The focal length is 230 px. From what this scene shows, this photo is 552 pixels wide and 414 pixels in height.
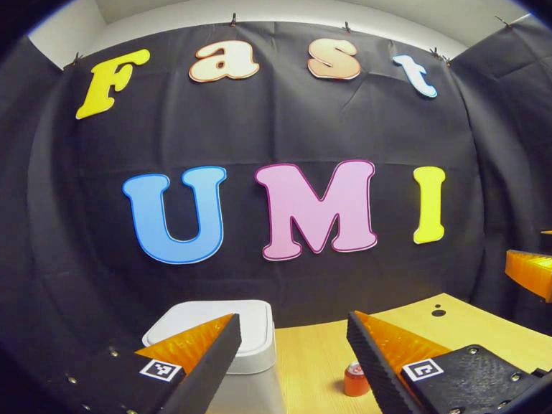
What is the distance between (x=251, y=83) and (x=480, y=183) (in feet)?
3.241

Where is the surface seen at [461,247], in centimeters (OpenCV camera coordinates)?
(73.2, 18.3, 68.1)

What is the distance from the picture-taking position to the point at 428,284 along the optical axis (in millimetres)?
695

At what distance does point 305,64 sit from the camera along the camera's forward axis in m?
0.657

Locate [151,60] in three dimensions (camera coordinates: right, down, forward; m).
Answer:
(-0.504, -0.649, 0.621)

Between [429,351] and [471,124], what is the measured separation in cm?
107.3

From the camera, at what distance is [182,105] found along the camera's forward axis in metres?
0.644

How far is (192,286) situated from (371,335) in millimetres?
674

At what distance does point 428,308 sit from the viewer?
0.645 m

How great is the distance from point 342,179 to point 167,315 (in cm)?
60.0

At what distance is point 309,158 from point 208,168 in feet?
0.976

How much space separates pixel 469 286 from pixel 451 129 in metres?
0.781

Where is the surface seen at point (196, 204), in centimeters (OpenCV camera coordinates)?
(-23.5, -0.8, 64.7)

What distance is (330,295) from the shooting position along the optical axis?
27.10 inches

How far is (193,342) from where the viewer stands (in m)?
0.104

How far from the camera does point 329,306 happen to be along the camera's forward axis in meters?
0.691

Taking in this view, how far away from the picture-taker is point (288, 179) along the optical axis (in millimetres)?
656

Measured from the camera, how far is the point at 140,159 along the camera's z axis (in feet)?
2.073
